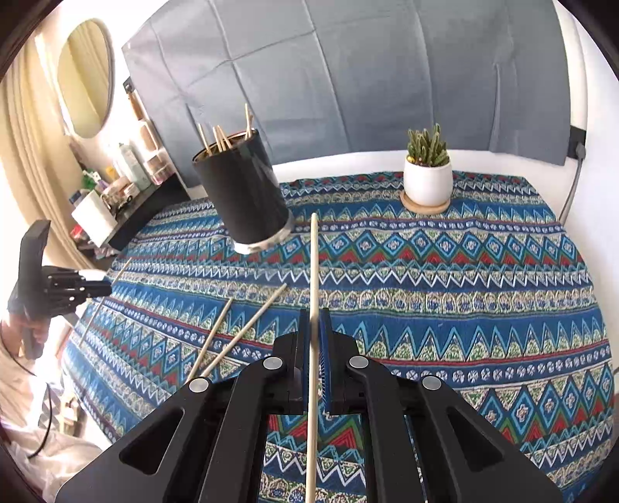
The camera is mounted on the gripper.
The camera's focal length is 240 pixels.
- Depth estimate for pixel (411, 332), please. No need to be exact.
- around 21 cm
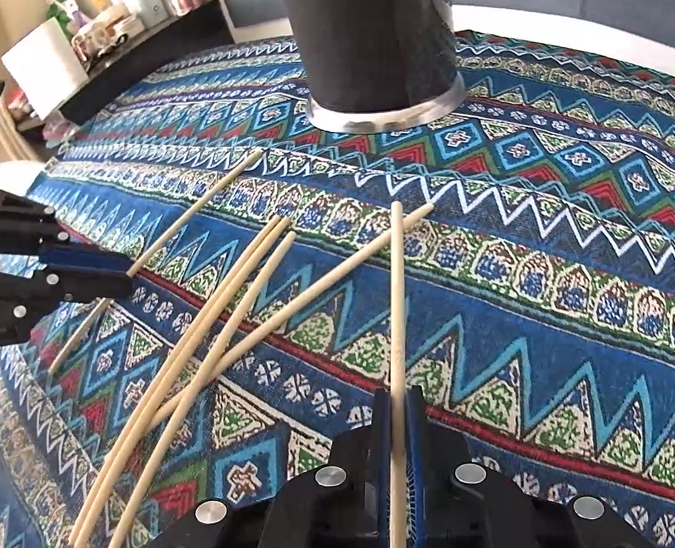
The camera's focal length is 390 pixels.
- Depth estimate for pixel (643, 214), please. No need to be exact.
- around 14 cm
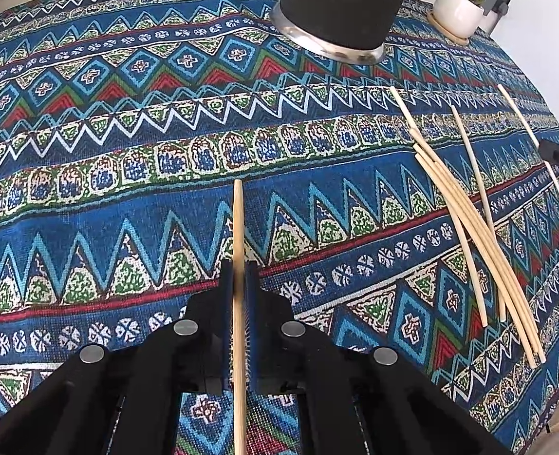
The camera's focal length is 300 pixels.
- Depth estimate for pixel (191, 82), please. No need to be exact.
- around 17 cm
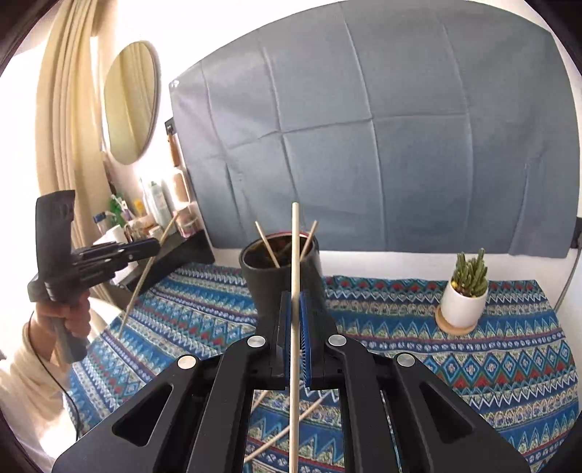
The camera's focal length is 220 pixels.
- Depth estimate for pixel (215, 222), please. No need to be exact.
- around 71 cm
